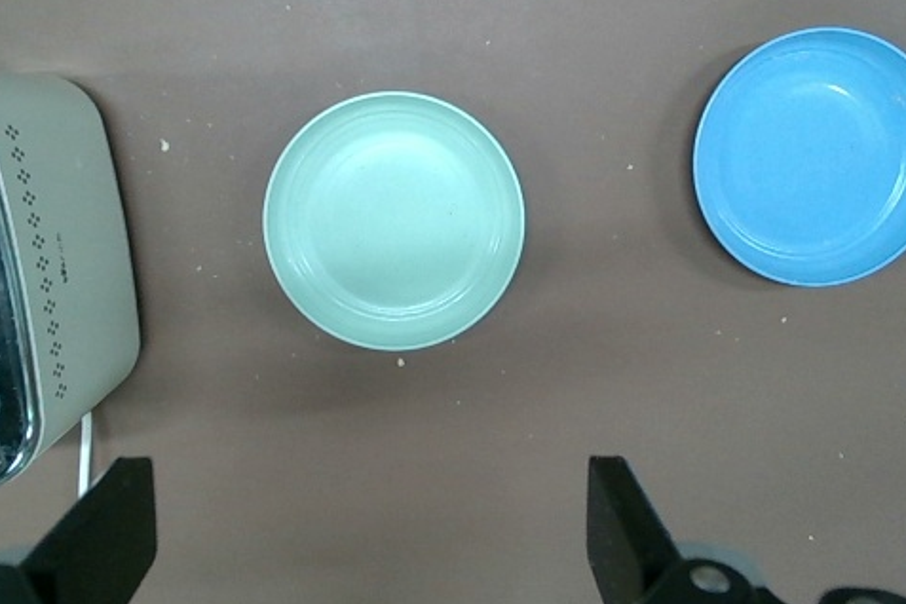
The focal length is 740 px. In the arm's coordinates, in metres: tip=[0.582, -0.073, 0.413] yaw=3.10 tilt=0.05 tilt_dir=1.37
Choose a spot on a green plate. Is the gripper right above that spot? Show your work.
Green plate: pixel (396, 204)
Going straight down, the gripper lands at: (411, 203)
Error right in the picture ≈ -0.012 m
Error up in the picture ≈ 0.000 m
Picture right, in the arm's axes = (cos(yaw), sin(yaw)) = (cos(3.10), sin(3.10)) = (-0.999, 0.042)
Picture up, in the arm's axes = (-sin(yaw), cos(yaw)) = (-0.042, -0.999)
Move = error right × picture right + error up × picture up = -0.012 × (-0.999, 0.042) + 0.000 × (-0.042, -0.999) = (0.012, -0.001) m
New position = tip + move = (0.582, -0.073) + (0.012, -0.001) = (0.594, -0.074) m
Length of the move = √(0.012² + (-0.001)²) = 0.012 m
Lined up (within 0.02 m)? 0.012 < 0.02, so yes
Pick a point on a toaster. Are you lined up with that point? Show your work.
Toaster: pixel (10, 147)
Going straight down, the gripper lands at: (411, 203)
Error right in the picture ≈ -0.230 m
Error up in the picture ≈ 0.059 m
Picture right, in the arm's axes = (cos(yaw), sin(yaw)) = (cos(3.10), sin(3.10)) = (-0.999, 0.042)
Picture up, in the arm's axes = (-sin(yaw), cos(yaw)) = (-0.042, -0.999)
Move = error right × picture right + error up × picture up = -0.230 × (-0.999, 0.042) + 0.059 × (-0.042, -0.999) = (0.227, -0.069) m
New position = tip + move = (0.582, -0.073) + (0.227, -0.069) = (0.809, -0.142) m
Length of the move = √(0.227² + (-0.069)²) = 0.237 m
Lined up (within 0.02 m)? 0.237 ≥ 0.02, so no
